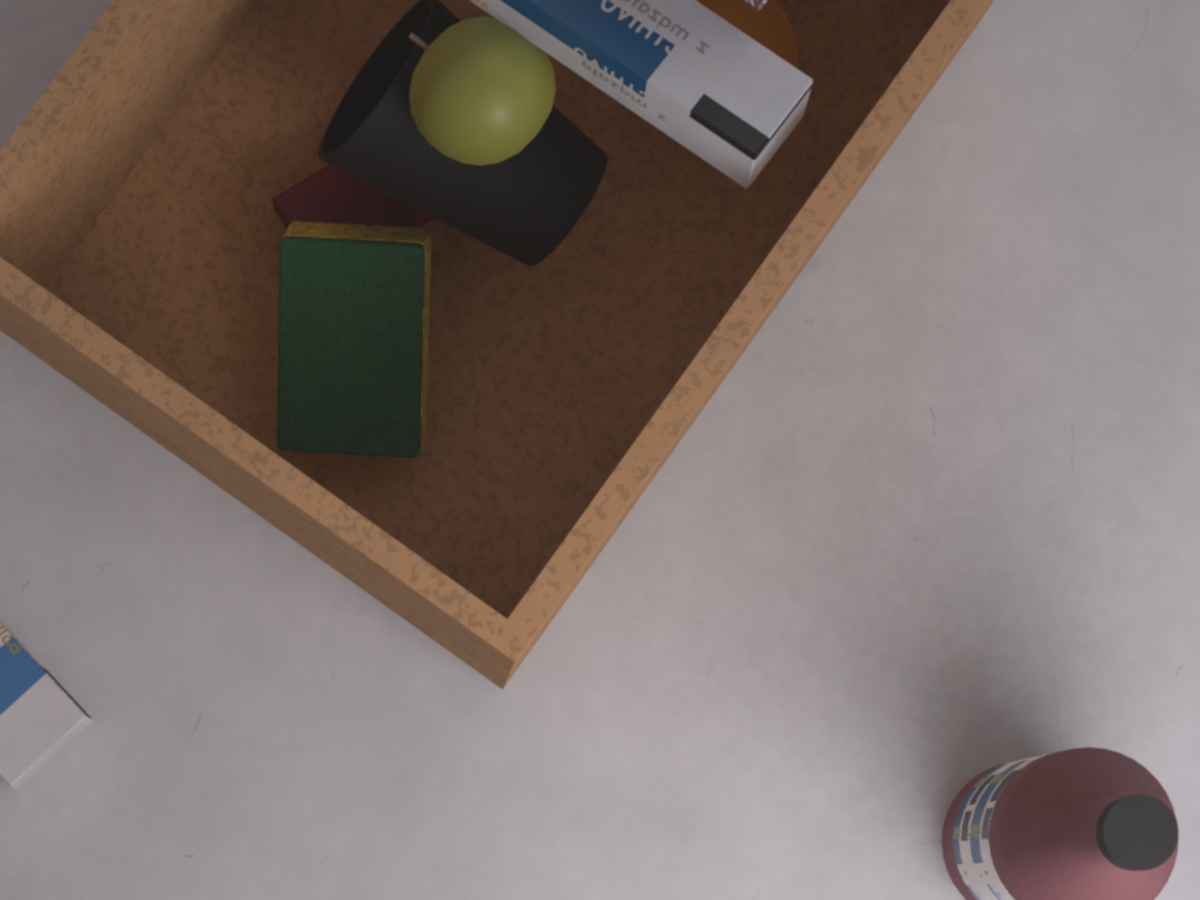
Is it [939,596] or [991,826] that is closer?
[991,826]

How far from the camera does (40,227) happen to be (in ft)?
5.623

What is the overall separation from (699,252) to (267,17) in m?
0.236

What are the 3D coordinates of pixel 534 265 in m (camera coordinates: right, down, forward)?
(-0.031, -0.088, 1.830)

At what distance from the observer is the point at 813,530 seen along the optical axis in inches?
71.82

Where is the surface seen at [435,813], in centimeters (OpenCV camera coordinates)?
(-7.7, 17.1, 180.0)

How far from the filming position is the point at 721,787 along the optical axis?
180.8 cm

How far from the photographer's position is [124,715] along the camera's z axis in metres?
1.799

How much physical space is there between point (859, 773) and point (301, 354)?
33.0 centimetres

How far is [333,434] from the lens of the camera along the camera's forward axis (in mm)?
1780

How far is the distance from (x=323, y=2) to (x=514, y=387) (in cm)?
20.8

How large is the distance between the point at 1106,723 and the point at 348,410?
1.279ft

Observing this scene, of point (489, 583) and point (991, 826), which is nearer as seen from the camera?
point (991, 826)

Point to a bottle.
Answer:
(1062, 830)

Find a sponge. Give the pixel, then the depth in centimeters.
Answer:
(353, 339), 176.5 centimeters

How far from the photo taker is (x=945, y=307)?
184.0cm

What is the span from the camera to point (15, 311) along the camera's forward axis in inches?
64.23

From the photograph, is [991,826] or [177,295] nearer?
[991,826]

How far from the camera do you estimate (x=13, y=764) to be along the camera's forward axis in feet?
5.762
